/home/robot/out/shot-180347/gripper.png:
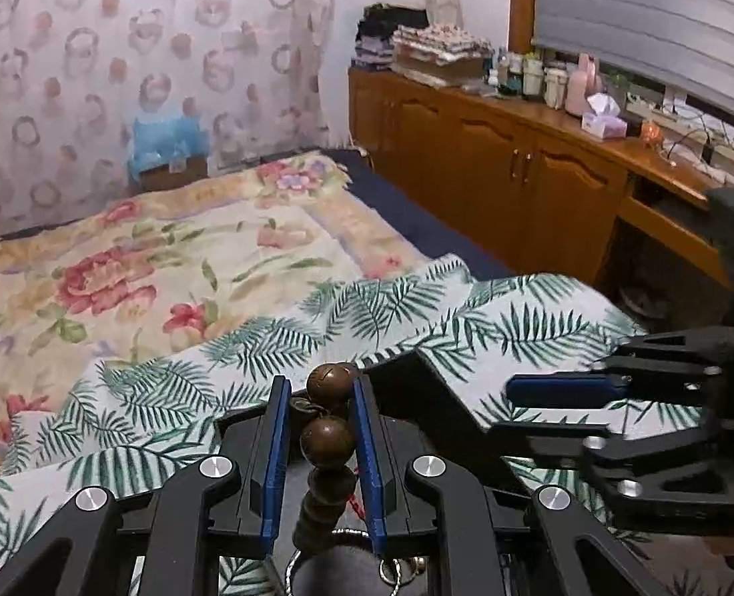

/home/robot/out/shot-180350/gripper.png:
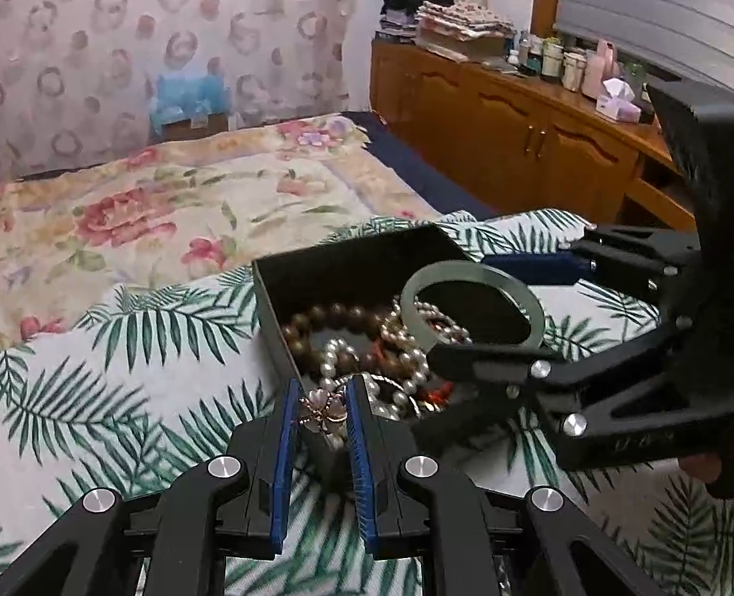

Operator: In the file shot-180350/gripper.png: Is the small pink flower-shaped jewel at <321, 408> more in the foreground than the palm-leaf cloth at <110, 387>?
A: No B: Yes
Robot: B
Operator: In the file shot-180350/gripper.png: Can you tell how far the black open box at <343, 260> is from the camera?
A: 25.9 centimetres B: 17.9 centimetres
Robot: A
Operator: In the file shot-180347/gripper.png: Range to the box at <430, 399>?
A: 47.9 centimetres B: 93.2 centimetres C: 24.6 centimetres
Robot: C
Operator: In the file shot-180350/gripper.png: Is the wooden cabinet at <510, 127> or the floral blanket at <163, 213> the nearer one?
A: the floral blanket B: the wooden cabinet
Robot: A
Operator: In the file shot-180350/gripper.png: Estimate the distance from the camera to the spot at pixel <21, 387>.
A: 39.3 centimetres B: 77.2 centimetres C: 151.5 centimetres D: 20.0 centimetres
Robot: D
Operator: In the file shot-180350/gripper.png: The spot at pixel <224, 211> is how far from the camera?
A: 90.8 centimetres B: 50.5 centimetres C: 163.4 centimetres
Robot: A
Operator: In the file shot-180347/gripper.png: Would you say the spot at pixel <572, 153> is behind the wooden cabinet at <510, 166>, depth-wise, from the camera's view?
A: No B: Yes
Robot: A
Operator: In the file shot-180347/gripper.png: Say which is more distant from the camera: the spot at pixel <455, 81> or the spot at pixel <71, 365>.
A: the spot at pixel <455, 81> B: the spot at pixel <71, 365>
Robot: A
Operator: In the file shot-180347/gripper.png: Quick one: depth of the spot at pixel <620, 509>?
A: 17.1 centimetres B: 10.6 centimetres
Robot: B
